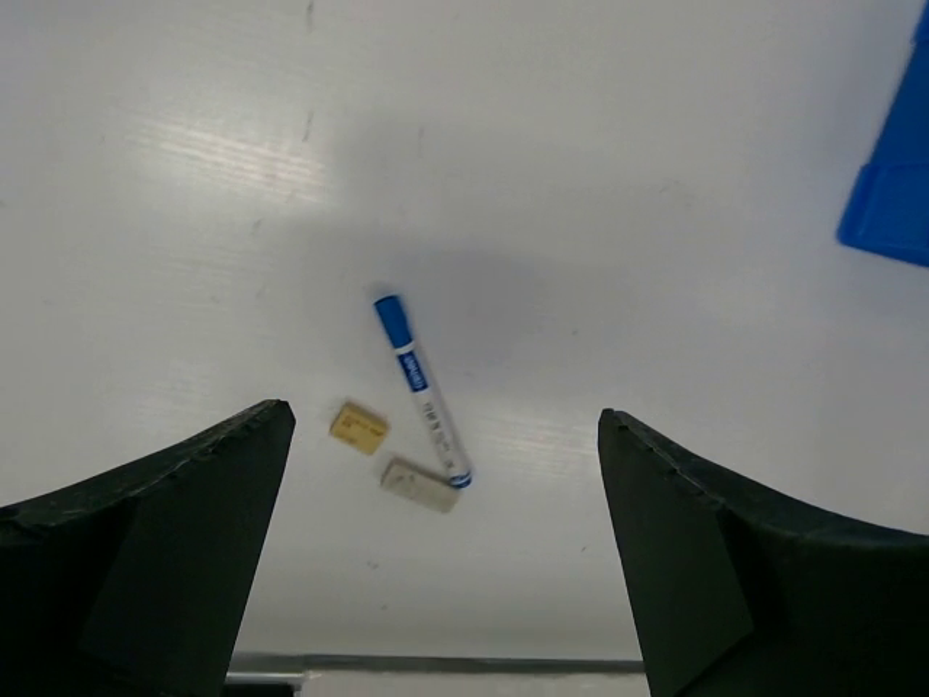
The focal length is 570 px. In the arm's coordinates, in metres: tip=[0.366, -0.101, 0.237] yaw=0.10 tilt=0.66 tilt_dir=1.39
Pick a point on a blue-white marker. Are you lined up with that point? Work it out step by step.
Blue-white marker: pixel (433, 413)
Where the gripper would land if it went straight down: (380, 293)
Offset right in the picture: about 0.032 m
Offset up in the picture: about -0.079 m
Picture right, in the arm's axes = (cos(yaw), sin(yaw)) = (cos(0.10), sin(0.10)) = (0.995, 0.100)
Picture up, in the arm's axes = (-sin(yaw), cos(yaw)) = (-0.100, 0.995)
Move = offset right * picture right + offset up * picture up = 0.032 * (0.995, 0.100) + (-0.079) * (-0.100, 0.995) = (0.040, -0.075) m
New position = tip + move = (0.366, -0.101) + (0.040, -0.075) = (0.406, -0.176) m
Distance to move = sqrt(0.040^2 + (-0.075)^2) = 0.085 m
Lined up (within 0.02 m)? 0.085 >= 0.02, so no
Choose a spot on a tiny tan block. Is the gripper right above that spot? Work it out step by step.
Tiny tan block: pixel (363, 429)
Where the gripper would land if it went straight down: (380, 293)
Offset right in the picture: about -0.014 m
Offset up in the picture: about -0.087 m
Picture right, in the arm's axes = (cos(yaw), sin(yaw)) = (cos(0.10), sin(0.10)) = (0.995, 0.100)
Picture up, in the arm's axes = (-sin(yaw), cos(yaw)) = (-0.100, 0.995)
Move = offset right * picture right + offset up * picture up = -0.014 * (0.995, 0.100) + (-0.087) * (-0.100, 0.995) = (-0.005, -0.088) m
New position = tip + move = (0.366, -0.101) + (-0.005, -0.088) = (0.361, -0.189) m
Distance to move = sqrt((-0.005)^2 + (-0.088)^2) = 0.088 m
Lined up (within 0.02 m)? 0.088 >= 0.02, so no
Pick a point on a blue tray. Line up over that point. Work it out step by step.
Blue tray: pixel (886, 221)
Where the gripper would land if it went straight down: (380, 293)
Offset right in the picture: about 0.328 m
Offset up in the picture: about 0.048 m
Picture right, in the arm's axes = (cos(yaw), sin(yaw)) = (cos(0.10), sin(0.10)) = (0.995, 0.100)
Picture up, in the arm's axes = (-sin(yaw), cos(yaw)) = (-0.100, 0.995)
Move = offset right * picture right + offset up * picture up = 0.328 * (0.995, 0.100) + 0.048 * (-0.100, 0.995) = (0.322, 0.081) m
New position = tip + move = (0.366, -0.101) + (0.322, 0.081) = (0.688, -0.020) m
Distance to move = sqrt(0.322^2 + 0.081^2) = 0.332 m
Lined up before moving (within 0.02 m)? 0.332 >= 0.02, so no
